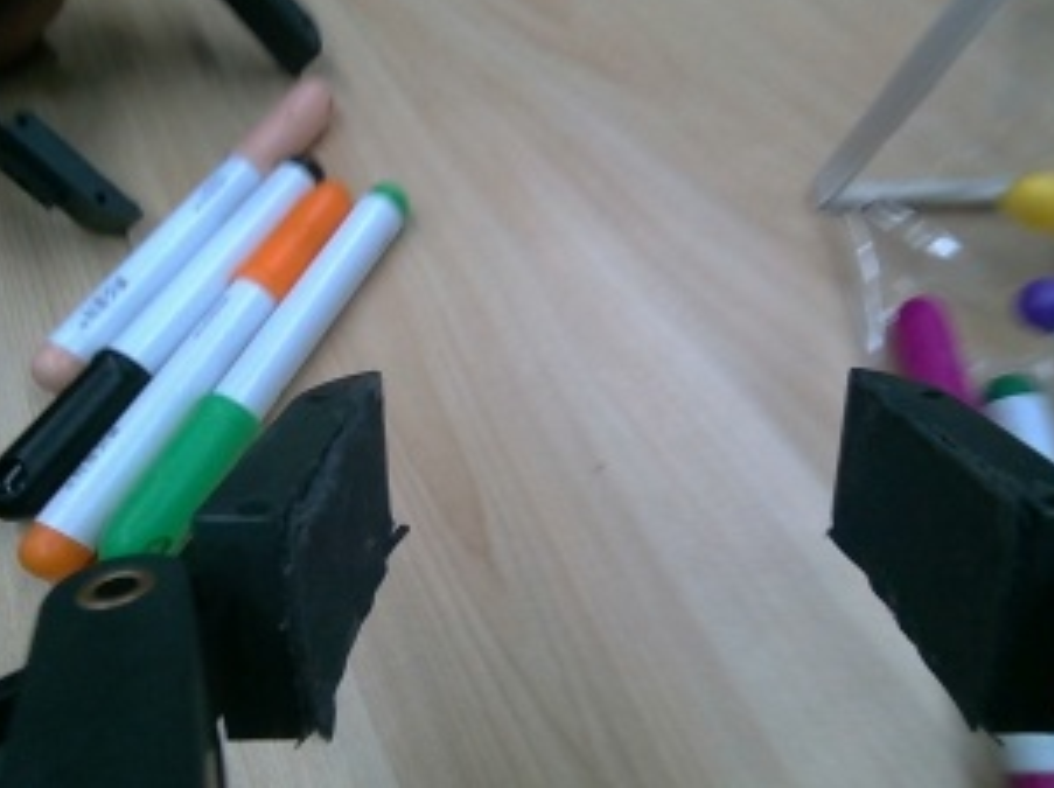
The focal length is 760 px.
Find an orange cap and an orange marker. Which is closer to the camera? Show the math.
Orange cap: pixel (278, 260), depth: about 21.9 cm
Orange marker: pixel (57, 551), depth: about 17.3 cm
Depths: 17.3 < 21.9
Closer: orange marker
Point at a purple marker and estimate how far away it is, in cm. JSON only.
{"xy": [922, 341], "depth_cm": 21.7}
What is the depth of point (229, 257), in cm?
22.0
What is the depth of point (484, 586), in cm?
18.7
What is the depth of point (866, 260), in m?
0.250
